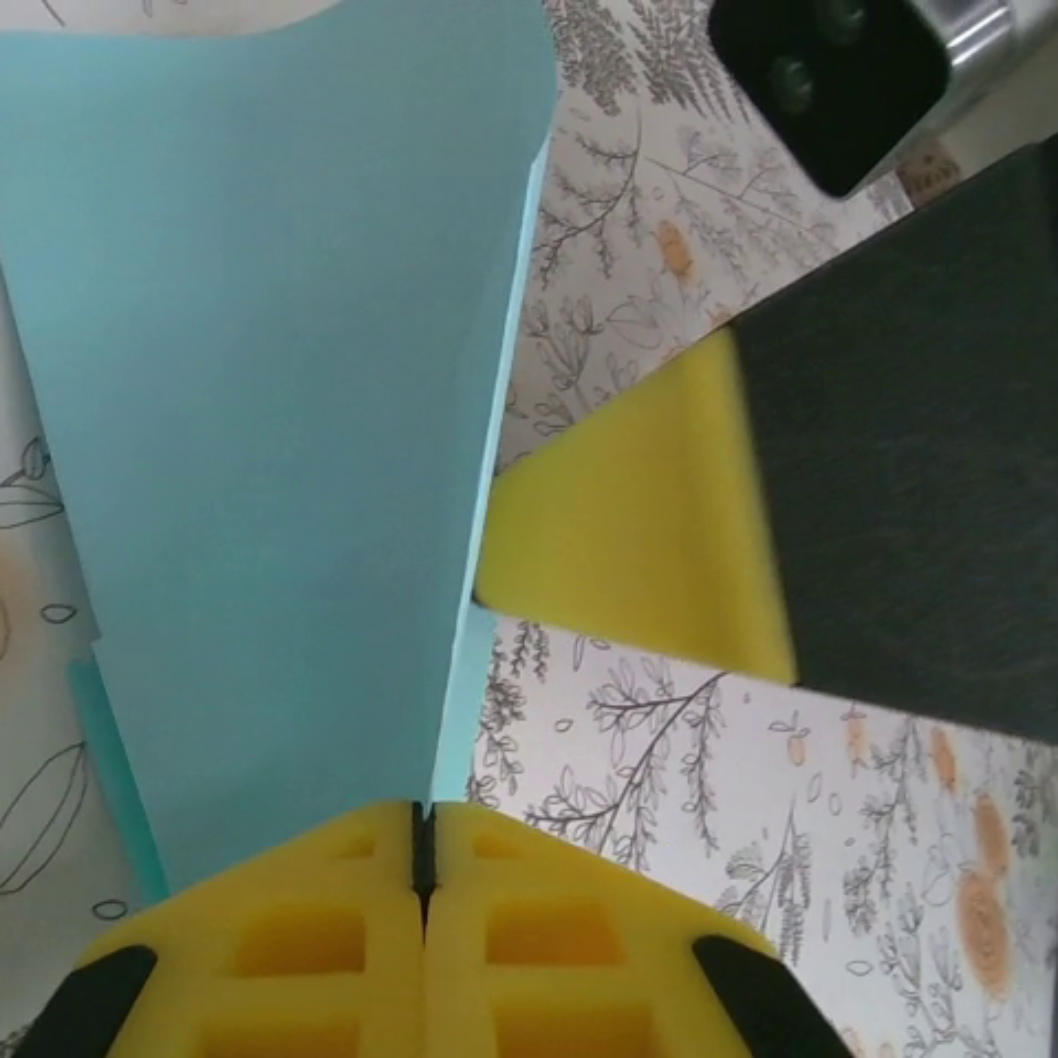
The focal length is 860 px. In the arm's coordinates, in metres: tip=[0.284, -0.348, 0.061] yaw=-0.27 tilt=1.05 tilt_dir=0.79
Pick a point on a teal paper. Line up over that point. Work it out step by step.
Teal paper: pixel (263, 236)
Where the gripper would land: (270, 857)
Error right in the picture ≈ -0.011 m
Error up in the picture ≈ 0.097 m
Picture right, in the arm's axes = (cos(yaw), sin(yaw)) = (cos(-0.27), sin(-0.27)) = (0.964, -0.267)
Picture up, in the arm's axes = (-sin(yaw), cos(yaw)) = (0.267, 0.964)
Move = error right · picture right + error up · picture up = -0.011 · (0.964, -0.267) + 0.097 · (0.267, 0.964) = (0.015, 0.096) m
Target = tip + move = (0.284, -0.348) + (0.015, 0.096) = (0.299, -0.252) m
Length of the move = √(0.015² + 0.096²) = 0.097 m
Lined up to begin with (within 0.02 m)? 0.097 ≥ 0.02, so no
